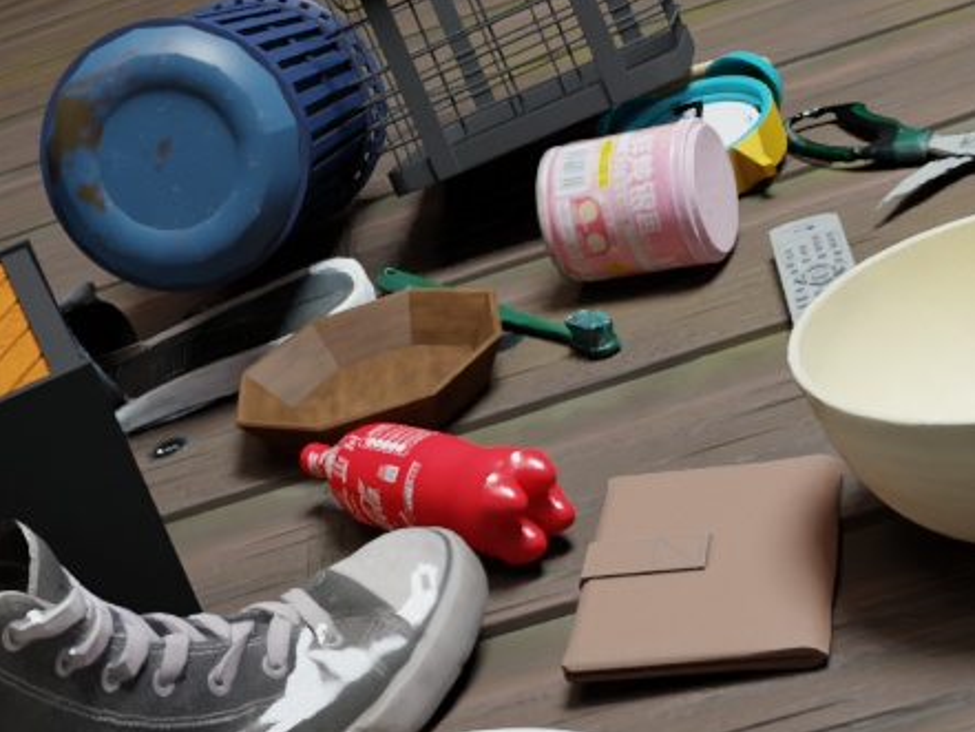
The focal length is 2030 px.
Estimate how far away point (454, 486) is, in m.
0.771
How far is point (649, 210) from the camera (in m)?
0.908
